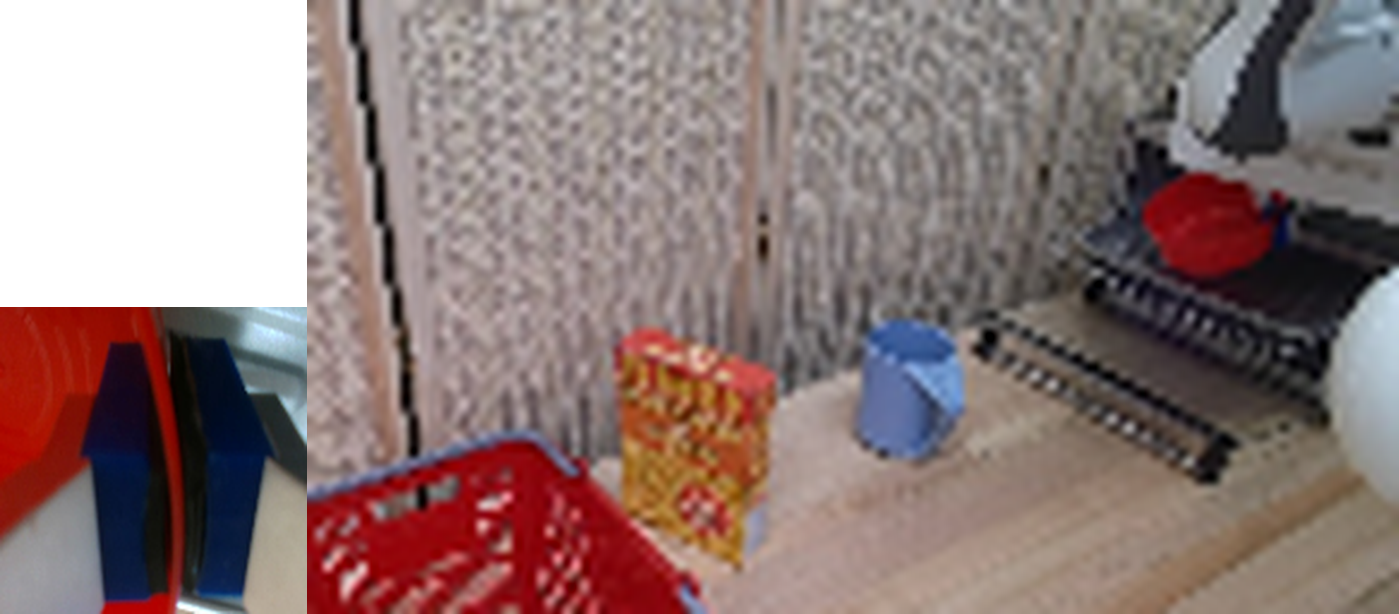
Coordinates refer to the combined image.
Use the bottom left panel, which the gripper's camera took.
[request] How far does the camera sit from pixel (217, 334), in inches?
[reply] Roughly 8.5 in
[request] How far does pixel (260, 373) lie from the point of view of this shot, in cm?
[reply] Roughly 21.7 cm
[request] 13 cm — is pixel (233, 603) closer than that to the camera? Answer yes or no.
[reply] No
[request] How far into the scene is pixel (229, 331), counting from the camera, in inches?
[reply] Roughly 8.4 in
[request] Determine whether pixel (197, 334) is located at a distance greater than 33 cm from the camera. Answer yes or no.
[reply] No
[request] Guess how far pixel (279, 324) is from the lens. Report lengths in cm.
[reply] Roughly 21.3 cm
